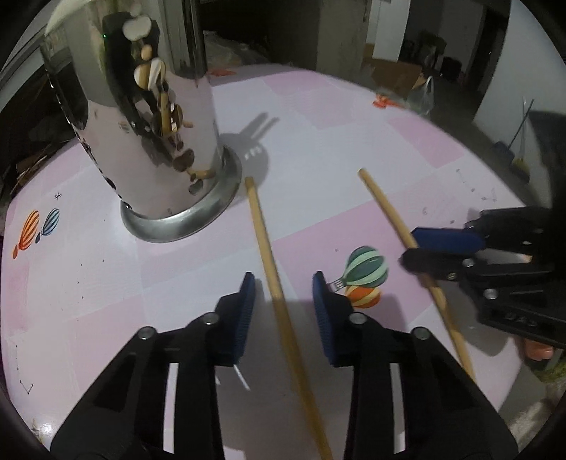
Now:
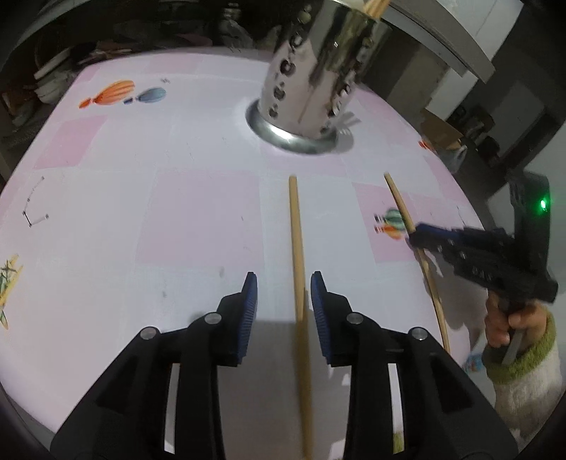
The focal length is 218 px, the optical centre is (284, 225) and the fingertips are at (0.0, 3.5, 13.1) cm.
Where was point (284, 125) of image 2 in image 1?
[144, 212]
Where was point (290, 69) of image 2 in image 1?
[89, 150]
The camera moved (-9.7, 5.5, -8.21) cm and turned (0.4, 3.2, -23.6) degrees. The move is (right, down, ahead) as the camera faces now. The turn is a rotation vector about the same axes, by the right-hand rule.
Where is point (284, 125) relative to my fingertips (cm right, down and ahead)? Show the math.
Same point in image 1: (144, 212)
Lens distortion: too large to triangulate
Depth ≈ 21.1 cm
Right of the camera ≈ 0.0 cm
Down from the camera ≈ -10.5 cm
Offset = (right, down, depth) − fingertips = (0.0, -10.5, 21.1) − (0.0, 3.5, 13.1) = (0.0, -14.0, 8.0) cm
Would the fingertips close on that exact spot? no
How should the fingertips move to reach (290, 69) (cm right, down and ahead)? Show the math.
Same point in image 1: (89, 150)
Lens distortion: too large to triangulate
Depth ≈ 16.0 cm
Right of the camera ≈ 0.5 cm
Down from the camera ≈ -14.1 cm
Offset = (right, down, depth) − fingertips = (0.5, -14.1, 16.0) − (0.0, 3.5, 13.1) = (0.5, -17.6, 2.9) cm
Would the fingertips close on that exact spot? no
